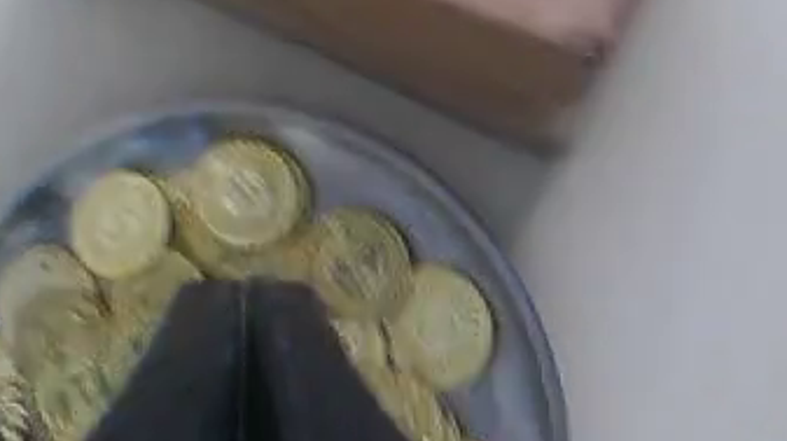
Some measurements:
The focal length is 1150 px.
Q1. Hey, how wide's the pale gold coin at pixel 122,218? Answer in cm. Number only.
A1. 3.4

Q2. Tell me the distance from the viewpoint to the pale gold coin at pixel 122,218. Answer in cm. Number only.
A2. 38.0

